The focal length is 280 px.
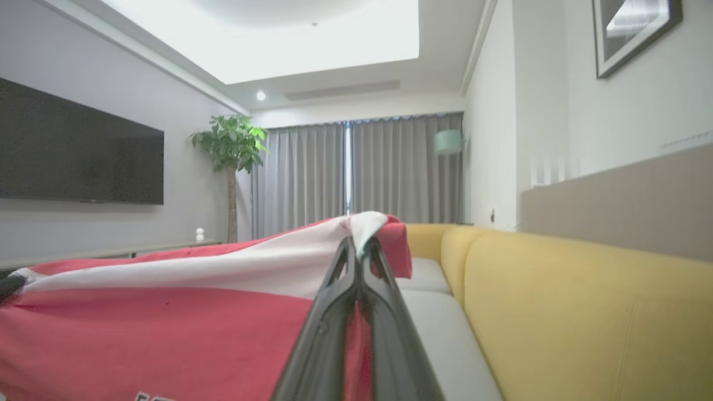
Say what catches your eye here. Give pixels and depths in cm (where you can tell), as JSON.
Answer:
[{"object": "wall screen", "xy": [78, 151], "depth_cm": 188.1}, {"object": "garment", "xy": [167, 328]}, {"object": "potted plant", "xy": [229, 151], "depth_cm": 315.0}]

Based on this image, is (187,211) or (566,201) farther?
(187,211)

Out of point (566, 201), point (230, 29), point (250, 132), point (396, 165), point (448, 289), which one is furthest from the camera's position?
point (396, 165)

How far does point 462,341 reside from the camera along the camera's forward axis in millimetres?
866

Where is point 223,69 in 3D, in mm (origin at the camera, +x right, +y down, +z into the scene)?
(-1480, -1695, 2988)

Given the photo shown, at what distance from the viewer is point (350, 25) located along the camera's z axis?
94.02 inches

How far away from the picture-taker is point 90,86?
2030 millimetres

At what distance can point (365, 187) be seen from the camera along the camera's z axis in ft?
12.186

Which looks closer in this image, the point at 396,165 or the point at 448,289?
the point at 448,289

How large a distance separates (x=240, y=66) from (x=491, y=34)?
2.484 metres

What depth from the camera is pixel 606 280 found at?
0.402m

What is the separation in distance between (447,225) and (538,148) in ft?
4.316

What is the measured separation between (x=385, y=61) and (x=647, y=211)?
2.836 meters

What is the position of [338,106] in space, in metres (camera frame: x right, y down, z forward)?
(-0.249, -1.602, 3.779)

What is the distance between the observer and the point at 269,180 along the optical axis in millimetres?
4016

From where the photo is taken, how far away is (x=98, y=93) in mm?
2092

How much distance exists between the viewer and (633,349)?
0.321m

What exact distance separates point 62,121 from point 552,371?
2.868 metres
